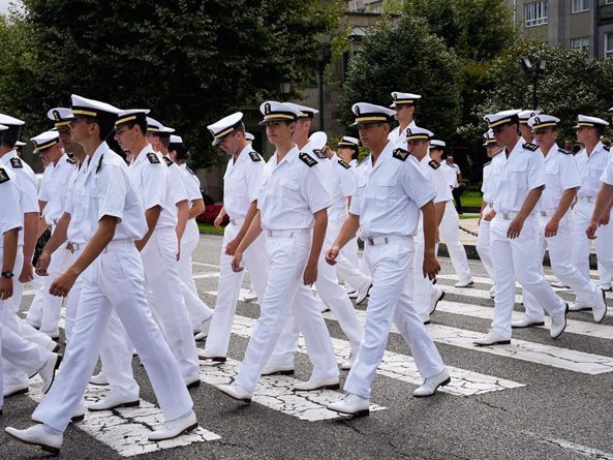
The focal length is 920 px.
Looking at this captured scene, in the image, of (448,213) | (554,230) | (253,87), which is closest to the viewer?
(554,230)

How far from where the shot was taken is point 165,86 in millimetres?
29393

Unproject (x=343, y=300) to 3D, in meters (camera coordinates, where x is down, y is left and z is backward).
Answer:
(0.55, -0.29, -7.30)

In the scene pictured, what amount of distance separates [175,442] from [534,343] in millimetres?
4174

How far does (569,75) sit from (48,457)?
36334mm

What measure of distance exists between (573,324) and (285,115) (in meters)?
4.40

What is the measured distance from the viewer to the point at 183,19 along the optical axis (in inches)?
1088

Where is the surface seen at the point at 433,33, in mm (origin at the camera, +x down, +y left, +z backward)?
(-10592, -6855, -49933)

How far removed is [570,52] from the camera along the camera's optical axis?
39.1 m

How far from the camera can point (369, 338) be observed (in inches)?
239

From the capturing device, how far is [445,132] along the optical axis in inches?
1779

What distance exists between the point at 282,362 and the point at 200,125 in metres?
24.1

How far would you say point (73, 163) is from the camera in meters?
9.13

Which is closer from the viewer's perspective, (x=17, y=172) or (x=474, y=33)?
(x=17, y=172)

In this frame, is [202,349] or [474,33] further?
[474,33]

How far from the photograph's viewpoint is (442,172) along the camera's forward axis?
1077 cm

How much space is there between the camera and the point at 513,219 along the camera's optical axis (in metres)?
8.37

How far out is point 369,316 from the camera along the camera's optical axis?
6118 millimetres

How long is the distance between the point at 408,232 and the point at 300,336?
2998 millimetres

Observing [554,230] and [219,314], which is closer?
[219,314]

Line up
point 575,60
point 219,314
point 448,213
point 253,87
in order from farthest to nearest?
1. point 575,60
2. point 253,87
3. point 448,213
4. point 219,314

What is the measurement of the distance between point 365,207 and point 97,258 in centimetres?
201

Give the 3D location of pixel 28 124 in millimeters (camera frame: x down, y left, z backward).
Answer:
(-3633, 9581, -31665)
